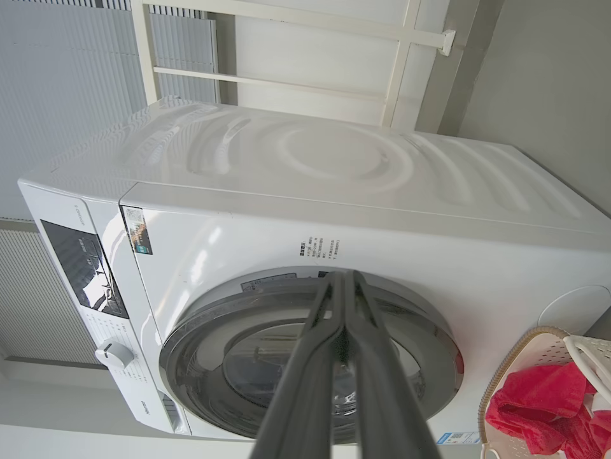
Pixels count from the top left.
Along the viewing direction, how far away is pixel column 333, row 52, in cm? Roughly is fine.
107 centimetres
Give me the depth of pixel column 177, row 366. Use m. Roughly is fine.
0.48 metres
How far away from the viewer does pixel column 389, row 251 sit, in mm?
385 millimetres
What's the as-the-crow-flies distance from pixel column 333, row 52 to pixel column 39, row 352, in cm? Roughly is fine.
244 centimetres
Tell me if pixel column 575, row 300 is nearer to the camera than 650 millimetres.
yes
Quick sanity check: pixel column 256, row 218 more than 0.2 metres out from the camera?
yes
